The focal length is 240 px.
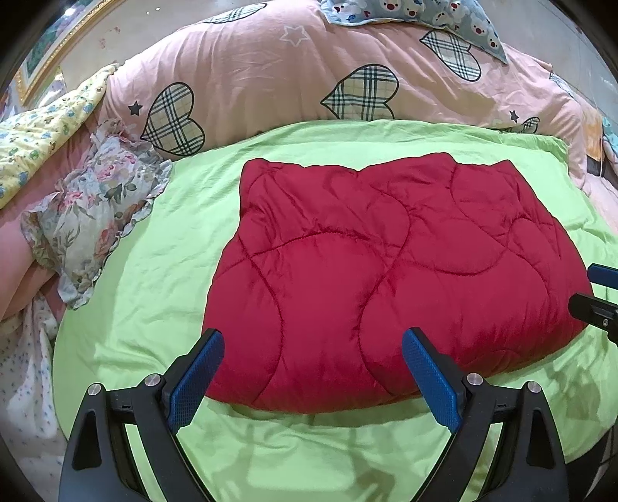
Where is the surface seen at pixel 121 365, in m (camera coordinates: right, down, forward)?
(-0.313, 0.174, 0.277)

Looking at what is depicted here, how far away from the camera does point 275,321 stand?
0.203m

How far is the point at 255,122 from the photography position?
50.8 centimetres

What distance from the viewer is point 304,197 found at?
0.278m

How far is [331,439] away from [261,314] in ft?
0.526

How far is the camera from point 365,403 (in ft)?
0.605

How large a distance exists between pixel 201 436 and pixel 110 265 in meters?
0.456

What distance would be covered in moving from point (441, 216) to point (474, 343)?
0.146 m

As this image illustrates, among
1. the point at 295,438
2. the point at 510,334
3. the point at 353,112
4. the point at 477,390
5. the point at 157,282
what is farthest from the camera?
the point at 353,112

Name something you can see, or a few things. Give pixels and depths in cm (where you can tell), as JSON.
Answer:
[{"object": "lime-green sheet", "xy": [155, 270], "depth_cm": 39.4}, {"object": "floral frilled pillow", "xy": [96, 207]}, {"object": "padded red quilted garment", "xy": [386, 270], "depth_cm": 22.1}]

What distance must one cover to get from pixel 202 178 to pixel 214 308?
408mm

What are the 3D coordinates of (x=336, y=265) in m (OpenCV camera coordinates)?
(0.025, 0.005, 0.227)

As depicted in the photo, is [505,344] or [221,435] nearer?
[505,344]

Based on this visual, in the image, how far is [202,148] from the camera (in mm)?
560

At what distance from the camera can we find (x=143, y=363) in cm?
27.8

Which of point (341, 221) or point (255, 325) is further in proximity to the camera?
point (341, 221)

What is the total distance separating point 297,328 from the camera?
0.648ft

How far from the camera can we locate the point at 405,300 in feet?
0.636
